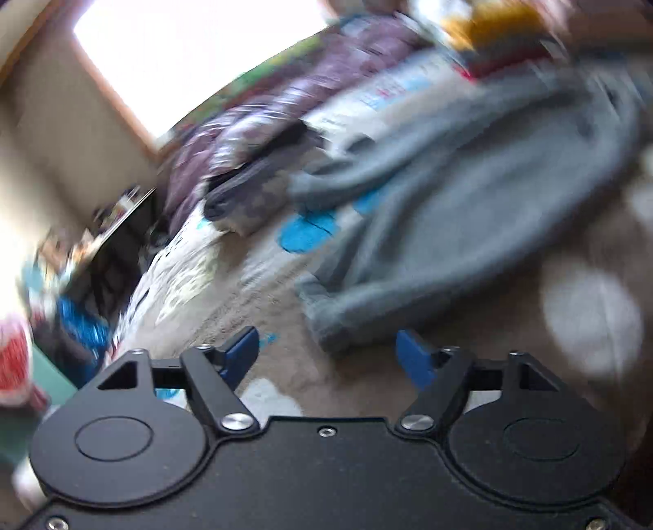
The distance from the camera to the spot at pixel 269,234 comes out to forty-four centimetres.
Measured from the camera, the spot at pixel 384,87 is one hundred two centimetres away.
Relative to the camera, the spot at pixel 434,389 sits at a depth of seven centimetres.
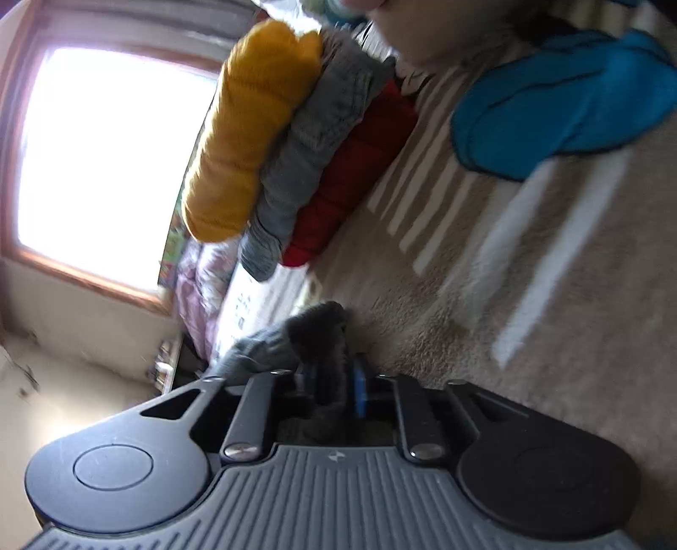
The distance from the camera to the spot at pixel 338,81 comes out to sixteen centimetres.
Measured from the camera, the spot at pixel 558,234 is eight centimetres away.
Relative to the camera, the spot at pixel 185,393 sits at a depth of eight centimetres.
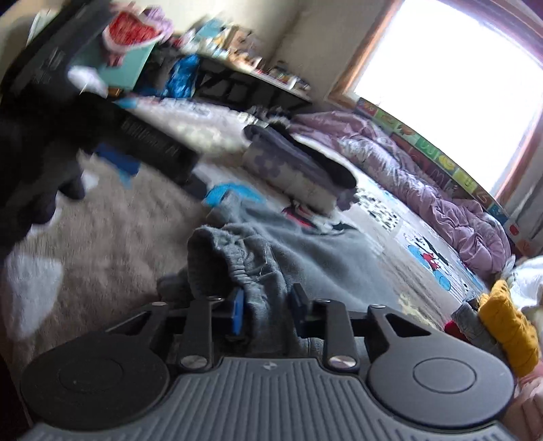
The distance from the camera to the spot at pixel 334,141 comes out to one hundred thirty-nine centimetres.
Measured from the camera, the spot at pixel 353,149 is one hundred thirty-five centimetres away.
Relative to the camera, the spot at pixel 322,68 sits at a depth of one hundred seventy-one centimetres.
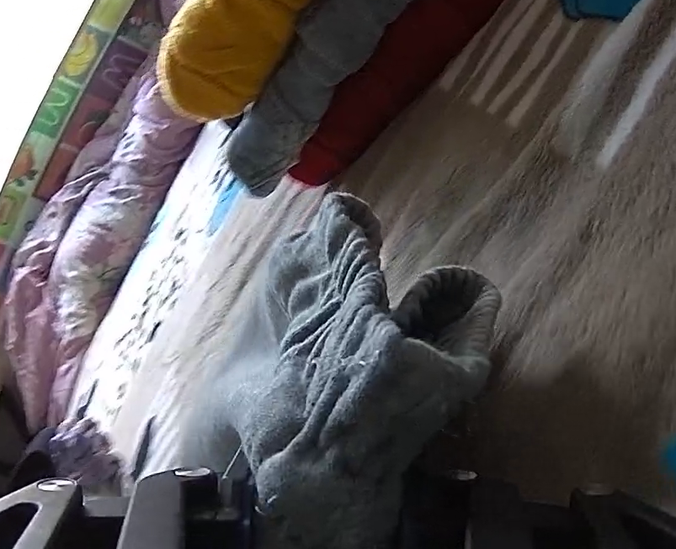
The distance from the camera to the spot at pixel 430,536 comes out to ten centimetres.
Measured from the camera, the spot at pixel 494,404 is eighteen centimetres away.
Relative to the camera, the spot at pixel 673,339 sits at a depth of thirteen centimetres.
